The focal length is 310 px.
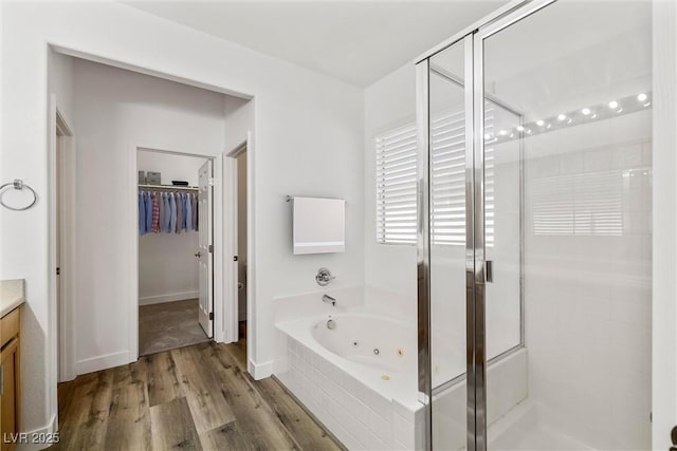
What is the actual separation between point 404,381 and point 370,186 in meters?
1.85

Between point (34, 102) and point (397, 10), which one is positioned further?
point (397, 10)

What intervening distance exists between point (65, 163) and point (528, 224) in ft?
10.7

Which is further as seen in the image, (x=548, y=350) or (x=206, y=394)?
(x=206, y=394)

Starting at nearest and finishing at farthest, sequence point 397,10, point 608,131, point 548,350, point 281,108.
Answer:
point 608,131, point 548,350, point 397,10, point 281,108

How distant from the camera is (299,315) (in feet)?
8.66

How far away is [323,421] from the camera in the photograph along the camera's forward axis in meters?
1.89

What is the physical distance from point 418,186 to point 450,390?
0.95m

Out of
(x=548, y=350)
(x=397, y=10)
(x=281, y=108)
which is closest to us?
(x=548, y=350)

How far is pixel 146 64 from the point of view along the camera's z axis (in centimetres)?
207

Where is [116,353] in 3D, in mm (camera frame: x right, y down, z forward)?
(-1930, 1115, 2688)

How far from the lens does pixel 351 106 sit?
9.95ft

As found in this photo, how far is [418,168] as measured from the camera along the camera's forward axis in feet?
4.86

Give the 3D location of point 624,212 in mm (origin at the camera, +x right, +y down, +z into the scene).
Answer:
(1161, -52, 1252)

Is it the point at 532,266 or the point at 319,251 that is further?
the point at 319,251

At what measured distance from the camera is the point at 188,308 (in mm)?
4473

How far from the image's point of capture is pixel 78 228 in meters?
2.58

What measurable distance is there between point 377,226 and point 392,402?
1.72 meters

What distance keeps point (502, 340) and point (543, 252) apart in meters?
0.48

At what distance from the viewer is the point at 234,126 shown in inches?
117

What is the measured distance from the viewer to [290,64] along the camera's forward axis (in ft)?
8.76

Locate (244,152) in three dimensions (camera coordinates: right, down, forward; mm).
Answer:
(-989, -771, 3260)

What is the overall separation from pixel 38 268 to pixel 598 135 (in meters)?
2.89
